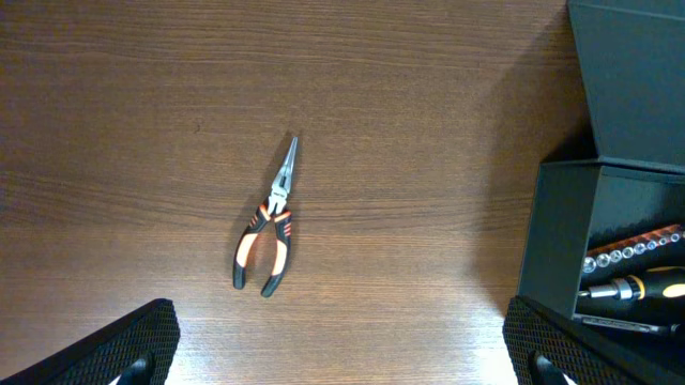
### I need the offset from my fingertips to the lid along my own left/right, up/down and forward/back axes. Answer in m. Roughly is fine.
0.29 to the right / 0.07 up / 0.31 forward

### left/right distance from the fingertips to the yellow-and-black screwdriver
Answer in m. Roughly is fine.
0.32 to the right

